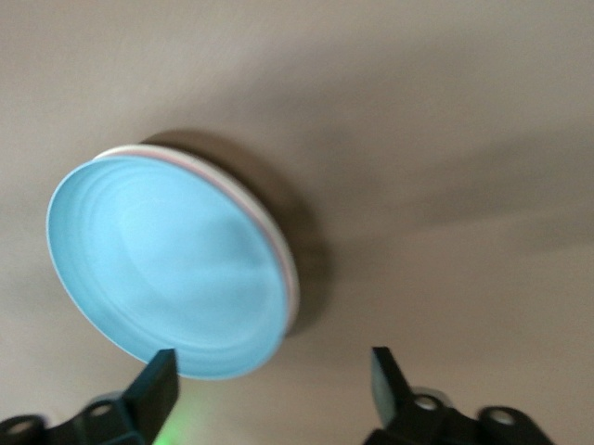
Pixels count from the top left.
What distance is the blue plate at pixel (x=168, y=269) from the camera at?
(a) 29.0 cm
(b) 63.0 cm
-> a
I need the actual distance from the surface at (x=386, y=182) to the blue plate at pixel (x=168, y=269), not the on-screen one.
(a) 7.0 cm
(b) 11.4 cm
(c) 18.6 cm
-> c
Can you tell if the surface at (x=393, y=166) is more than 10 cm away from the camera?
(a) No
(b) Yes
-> b
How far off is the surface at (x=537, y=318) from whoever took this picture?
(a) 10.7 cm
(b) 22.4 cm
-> b
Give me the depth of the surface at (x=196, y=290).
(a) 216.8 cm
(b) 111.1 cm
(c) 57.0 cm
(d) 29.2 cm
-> d
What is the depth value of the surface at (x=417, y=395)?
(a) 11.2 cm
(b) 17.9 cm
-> a
